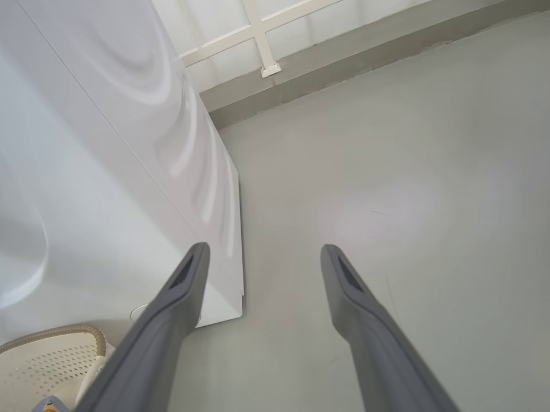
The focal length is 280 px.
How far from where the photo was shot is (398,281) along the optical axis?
1.376 ft

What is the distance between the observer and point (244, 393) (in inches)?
14.92

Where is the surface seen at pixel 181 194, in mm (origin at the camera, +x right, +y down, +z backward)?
(-121, -14, -360)

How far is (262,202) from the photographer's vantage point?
0.643 meters

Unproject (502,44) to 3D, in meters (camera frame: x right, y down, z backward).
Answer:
(0.593, -0.420, -0.749)

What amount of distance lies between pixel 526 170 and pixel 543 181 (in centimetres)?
3.3

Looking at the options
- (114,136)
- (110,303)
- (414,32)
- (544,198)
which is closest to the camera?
(114,136)

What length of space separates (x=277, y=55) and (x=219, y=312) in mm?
921

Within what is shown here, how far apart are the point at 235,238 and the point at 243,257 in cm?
4.7

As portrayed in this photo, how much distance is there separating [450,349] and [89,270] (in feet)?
1.433

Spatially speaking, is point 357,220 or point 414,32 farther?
point 414,32

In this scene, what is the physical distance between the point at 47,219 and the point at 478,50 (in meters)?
1.020

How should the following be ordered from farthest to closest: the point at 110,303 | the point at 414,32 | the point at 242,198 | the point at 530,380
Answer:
the point at 414,32 > the point at 242,198 > the point at 110,303 > the point at 530,380

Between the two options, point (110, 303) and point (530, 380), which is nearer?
point (530, 380)

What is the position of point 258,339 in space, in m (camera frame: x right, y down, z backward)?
(-0.025, 0.200, -0.426)

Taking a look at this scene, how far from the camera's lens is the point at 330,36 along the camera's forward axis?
3.324 feet

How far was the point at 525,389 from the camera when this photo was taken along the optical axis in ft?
0.967

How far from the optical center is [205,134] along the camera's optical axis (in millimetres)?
544

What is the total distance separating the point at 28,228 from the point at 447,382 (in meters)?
0.489

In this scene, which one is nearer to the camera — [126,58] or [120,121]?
[120,121]

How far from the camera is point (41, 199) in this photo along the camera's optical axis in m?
0.248

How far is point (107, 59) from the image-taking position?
0.279m

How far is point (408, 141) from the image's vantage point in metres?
0.621
